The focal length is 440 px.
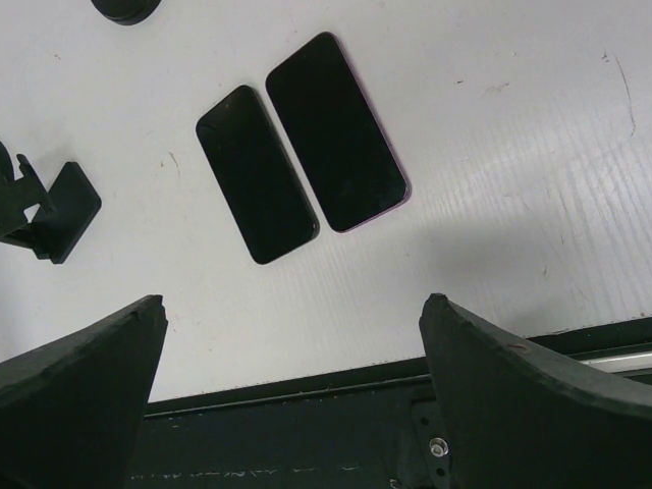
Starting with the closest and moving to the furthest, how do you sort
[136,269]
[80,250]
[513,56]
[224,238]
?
[513,56], [224,238], [136,269], [80,250]

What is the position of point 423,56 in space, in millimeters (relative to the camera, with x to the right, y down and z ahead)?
(69, -134, 319)

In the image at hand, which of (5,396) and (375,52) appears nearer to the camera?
(5,396)

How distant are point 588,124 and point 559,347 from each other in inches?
5.71

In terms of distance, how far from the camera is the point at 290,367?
1.276 feet

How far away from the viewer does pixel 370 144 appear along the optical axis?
1.094 feet

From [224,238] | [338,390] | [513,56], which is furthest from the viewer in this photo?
[224,238]

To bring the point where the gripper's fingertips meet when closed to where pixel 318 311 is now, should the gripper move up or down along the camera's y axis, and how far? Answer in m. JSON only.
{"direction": "down", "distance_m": 0.037}

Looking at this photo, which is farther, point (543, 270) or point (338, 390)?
point (338, 390)

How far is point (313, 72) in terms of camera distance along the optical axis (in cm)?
34.8

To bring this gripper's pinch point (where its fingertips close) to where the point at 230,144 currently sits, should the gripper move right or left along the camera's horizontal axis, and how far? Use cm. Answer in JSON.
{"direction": "left", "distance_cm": 7.4}

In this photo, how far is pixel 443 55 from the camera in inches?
12.33

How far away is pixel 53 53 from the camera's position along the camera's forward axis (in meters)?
0.490

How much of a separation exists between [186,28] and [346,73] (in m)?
0.178

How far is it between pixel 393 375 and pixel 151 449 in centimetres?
30.5

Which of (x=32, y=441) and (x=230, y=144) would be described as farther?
(x=230, y=144)

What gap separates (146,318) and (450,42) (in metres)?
0.284

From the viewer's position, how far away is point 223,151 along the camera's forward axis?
391 mm

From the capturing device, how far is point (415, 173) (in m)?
0.328

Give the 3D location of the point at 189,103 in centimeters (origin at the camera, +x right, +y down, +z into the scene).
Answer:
(-13.0, -13.4, 41.1)

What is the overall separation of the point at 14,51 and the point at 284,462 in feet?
1.894

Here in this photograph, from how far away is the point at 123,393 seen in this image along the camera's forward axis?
10.1 cm

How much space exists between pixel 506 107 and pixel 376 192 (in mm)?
103

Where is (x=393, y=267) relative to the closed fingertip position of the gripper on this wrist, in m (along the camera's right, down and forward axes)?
(0.062, -0.002, 0.193)

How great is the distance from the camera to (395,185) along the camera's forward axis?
12.93 inches

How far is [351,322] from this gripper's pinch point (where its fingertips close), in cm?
21.8

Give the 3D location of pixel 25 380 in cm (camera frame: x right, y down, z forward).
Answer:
(-5.4, 2.4, 7.4)
